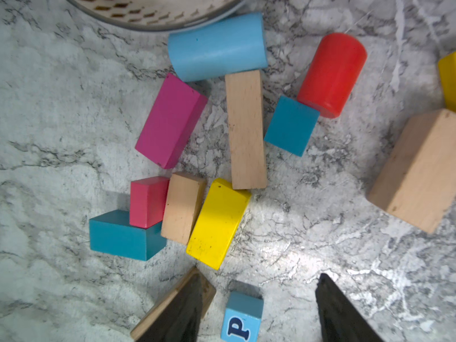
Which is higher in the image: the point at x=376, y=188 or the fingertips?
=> In the image, the point at x=376, y=188 appears higher than the fingertips.
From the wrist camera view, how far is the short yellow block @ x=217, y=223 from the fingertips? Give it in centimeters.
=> 5.7 cm in a straight line.
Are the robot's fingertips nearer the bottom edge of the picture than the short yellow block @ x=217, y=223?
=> Yes.
